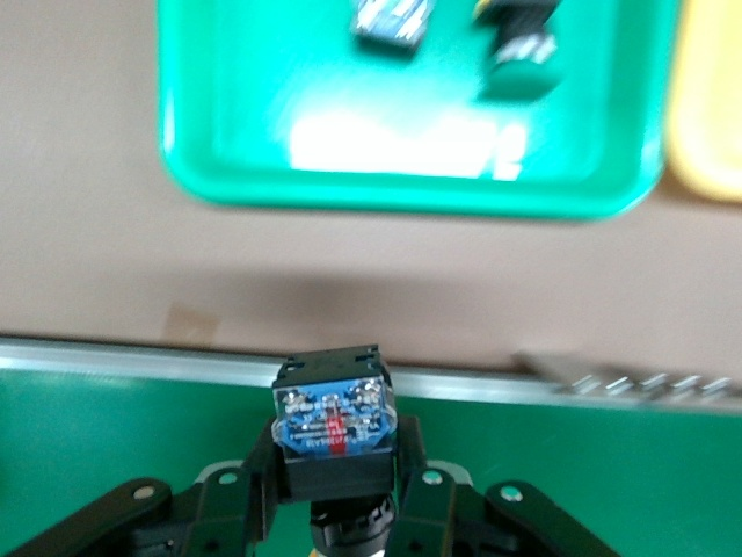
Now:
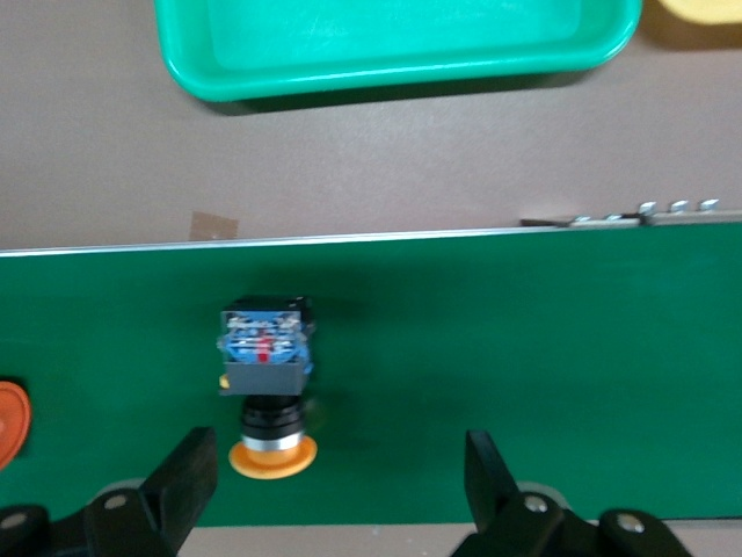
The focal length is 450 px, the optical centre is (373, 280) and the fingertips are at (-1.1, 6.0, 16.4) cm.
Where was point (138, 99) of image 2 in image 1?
[124, 180]
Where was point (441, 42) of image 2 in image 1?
[456, 166]
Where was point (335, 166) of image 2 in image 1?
[330, 277]
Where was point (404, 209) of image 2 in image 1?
[398, 329]
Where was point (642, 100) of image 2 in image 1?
[650, 250]
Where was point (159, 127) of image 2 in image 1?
[142, 212]
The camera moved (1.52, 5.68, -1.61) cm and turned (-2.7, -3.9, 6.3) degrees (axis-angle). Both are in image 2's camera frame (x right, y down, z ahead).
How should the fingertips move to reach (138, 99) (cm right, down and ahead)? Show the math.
Match in image 1: (124, 180)
Lens distortion: small
Corrected for the turn = (124, 180) rotated by (2.7, 3.9, -6.3) degrees = (150, 187)
Parallax in y = 187 − 99 = 88 px
Pixels from centre = 187 − 280 = -93 px
Depth = (focal length × move down − pixels from centre × move ahead) / parallax = (450 × 5.68 − (-93) × (-1.61)) / 88 = (2556 − 149.73) / 88 = 2406.27 / 88 = 27.3 cm
Right of the camera ≈ -14.4 cm
Down from the camera ≈ -11.2 cm
Offset = (right, down, depth) − fingertips = (-14.4, -11.2, 27.3) − (-1.1, 6.0, 16.4) = (-13.3, -17.2, 10.9) cm
Between the fingers? no
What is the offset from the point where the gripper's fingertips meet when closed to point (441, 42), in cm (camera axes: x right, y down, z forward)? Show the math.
Match in image 1: (456, 166)
Lens distortion: small
Corrected for the turn = (456, 166) rotated by (2.7, 3.9, -6.3) degrees = (475, 131)
Parallax in y = 131 − 42 = 89 px
Pixels from centre = 131 − 280 = -149 px
Depth = (focal length × move down − pixels from centre × move ahead) / parallax = (450 × 5.68 − (-149) × (-1.61)) / 89 = (2556 − 239.89) / 89 = 2316.11 / 89 = 26.0 cm
Right of the camera = (x − centre x) × depth / focal length = (441 − 373) × 26.0 / 450 = 3.9 cm
Down from the camera = (y − centre y) × depth / focal length = (42 − 280) × 26.0 / 450 = -13.8 cm
Offset = (right, down, depth) − fingertips = (3.9, -13.8, 26.0) − (-1.1, 6.0, 16.4) = (5.0, -19.8, 9.6) cm
Between the fingers? no
